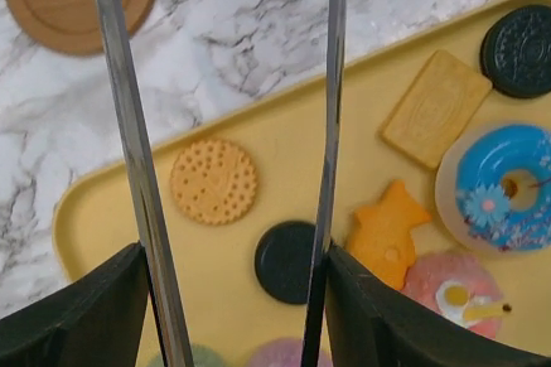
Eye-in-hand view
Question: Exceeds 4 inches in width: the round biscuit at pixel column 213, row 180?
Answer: no

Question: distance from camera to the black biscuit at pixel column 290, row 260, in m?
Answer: Approximately 0.26 metres.

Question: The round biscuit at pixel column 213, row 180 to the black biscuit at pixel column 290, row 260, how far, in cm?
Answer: ~6 centimetres

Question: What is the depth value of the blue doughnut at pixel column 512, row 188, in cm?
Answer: Estimated at 25 centimetres.

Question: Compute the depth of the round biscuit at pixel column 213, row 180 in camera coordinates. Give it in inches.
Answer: The camera is 10 inches from the round biscuit at pixel column 213, row 180.

